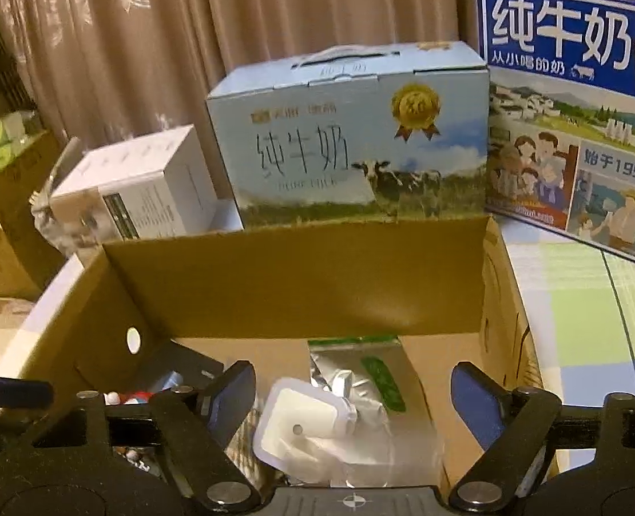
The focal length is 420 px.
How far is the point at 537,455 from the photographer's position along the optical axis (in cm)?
6.4

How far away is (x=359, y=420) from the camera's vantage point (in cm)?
27.4

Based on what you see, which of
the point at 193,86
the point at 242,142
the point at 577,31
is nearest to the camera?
the point at 577,31

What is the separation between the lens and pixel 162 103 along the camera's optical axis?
1.408 m

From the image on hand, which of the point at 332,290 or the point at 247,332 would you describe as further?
the point at 247,332

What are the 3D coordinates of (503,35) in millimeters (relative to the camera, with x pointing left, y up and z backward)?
(-179, 224, -355)

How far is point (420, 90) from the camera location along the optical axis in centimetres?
36.1

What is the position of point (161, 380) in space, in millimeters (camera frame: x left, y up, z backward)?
(130, -100, -328)

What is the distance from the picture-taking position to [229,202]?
607 millimetres

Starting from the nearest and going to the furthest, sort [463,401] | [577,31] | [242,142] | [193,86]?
[463,401] → [577,31] → [242,142] → [193,86]

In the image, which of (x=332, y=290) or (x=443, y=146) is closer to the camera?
(x=332, y=290)

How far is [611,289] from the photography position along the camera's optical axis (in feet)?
1.185

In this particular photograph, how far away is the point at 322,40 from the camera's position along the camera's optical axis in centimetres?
122.1

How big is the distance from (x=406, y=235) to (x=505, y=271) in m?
0.084

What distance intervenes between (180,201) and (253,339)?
0.191 m

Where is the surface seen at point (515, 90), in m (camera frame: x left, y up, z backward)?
(-0.198, 0.173, -0.382)

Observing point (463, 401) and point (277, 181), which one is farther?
point (277, 181)

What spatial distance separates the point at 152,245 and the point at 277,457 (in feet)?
0.642

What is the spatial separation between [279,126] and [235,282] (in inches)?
6.12

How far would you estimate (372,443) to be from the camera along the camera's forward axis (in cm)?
26.0

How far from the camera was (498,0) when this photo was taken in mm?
336

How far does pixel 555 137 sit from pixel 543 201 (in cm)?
8.0

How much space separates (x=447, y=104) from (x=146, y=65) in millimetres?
1313
